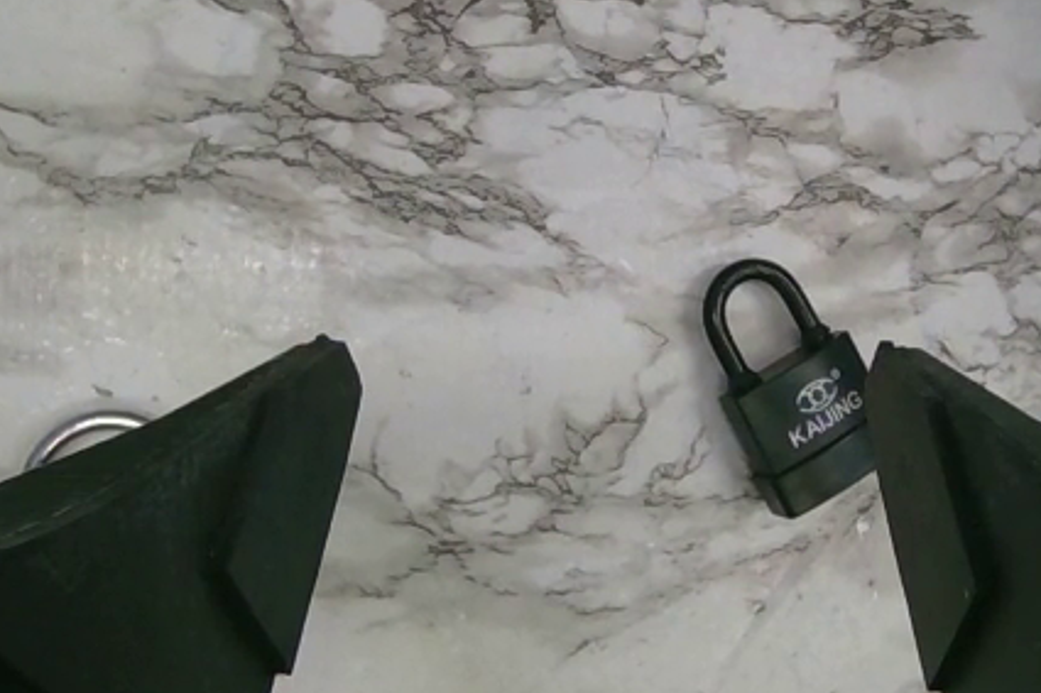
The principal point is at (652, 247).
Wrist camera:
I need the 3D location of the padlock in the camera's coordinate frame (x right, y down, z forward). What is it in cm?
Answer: [5.2, 6.1, 33.9]
